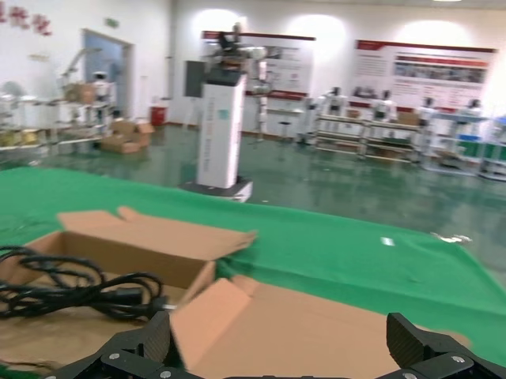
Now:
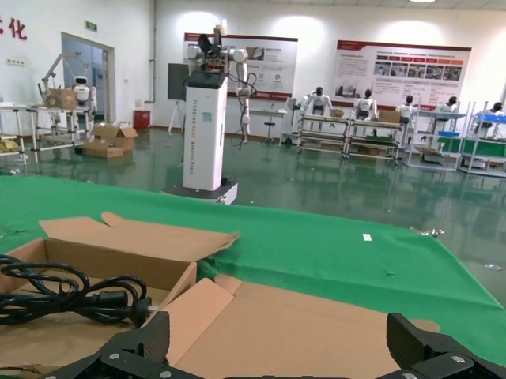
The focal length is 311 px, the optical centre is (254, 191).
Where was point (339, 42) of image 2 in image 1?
[358, 41]
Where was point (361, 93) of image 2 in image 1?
[379, 94]
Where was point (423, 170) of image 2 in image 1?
[441, 174]
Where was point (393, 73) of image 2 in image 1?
[413, 74]
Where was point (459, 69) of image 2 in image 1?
[482, 71]
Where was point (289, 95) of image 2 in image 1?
[306, 94]
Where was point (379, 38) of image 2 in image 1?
[399, 38]
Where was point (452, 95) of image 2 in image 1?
[474, 98]
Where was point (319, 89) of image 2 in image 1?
[336, 89]
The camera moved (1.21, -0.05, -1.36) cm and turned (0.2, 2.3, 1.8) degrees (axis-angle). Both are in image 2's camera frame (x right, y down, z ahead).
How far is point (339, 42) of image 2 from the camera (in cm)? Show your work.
In image 1: (358, 41)
Lens distortion: small
Without the rotation = (358, 41) rotated by (-0.2, -2.3, -1.8) degrees = (339, 41)
Shift in y = 41 - 42 = -1 px, too small to triangulate
Depth by eye ≈ 583.5 cm
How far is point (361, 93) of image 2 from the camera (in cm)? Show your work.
In image 1: (379, 94)
Lens distortion: small
Without the rotation = (379, 94) rotated by (-0.2, -2.3, -1.8) degrees = (362, 93)
Shift in x = 362 - 361 = 1 px, too small to triangulate
Depth by eye ≈ 597.0 cm
